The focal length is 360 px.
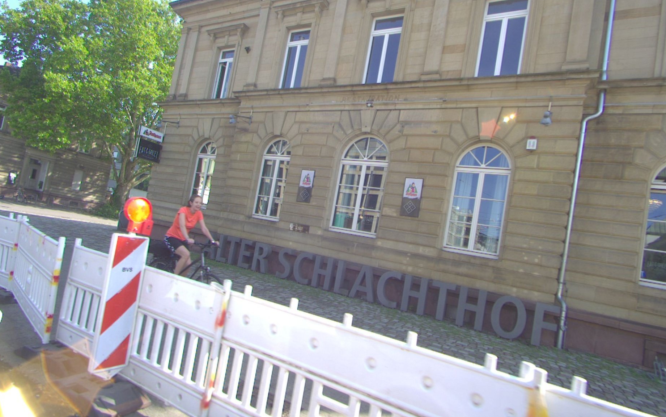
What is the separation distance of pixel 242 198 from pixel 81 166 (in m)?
34.8

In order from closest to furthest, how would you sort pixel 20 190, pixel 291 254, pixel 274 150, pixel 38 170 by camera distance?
pixel 291 254 < pixel 274 150 < pixel 20 190 < pixel 38 170

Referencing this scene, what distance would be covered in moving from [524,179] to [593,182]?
1.46m

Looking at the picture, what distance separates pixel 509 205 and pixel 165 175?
13488 millimetres

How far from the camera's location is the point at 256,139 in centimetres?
1255

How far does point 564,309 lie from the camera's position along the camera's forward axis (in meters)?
7.68

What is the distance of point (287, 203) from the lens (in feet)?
37.8

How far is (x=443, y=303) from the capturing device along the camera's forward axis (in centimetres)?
822

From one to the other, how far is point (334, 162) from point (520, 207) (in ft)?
17.1

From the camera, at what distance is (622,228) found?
764 centimetres

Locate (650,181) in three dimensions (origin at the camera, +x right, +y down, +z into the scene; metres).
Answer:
(6.82, -0.56, 7.61)

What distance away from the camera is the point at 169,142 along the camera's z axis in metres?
15.7

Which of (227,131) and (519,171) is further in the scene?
(227,131)

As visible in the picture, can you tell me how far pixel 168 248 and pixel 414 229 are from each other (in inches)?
239

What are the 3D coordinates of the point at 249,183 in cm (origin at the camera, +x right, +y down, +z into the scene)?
(-291, -82, 1241)

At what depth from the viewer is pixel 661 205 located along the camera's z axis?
9.41m

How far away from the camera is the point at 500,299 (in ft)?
25.9

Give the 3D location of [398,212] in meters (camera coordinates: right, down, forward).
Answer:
(1.77, 0.12, 9.63)

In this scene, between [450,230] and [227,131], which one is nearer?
[450,230]

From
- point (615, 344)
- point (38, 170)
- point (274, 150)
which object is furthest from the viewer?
point (38, 170)

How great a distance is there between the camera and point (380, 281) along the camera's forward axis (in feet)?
29.6

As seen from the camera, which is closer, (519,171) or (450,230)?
(519,171)

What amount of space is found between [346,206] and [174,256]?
611 centimetres
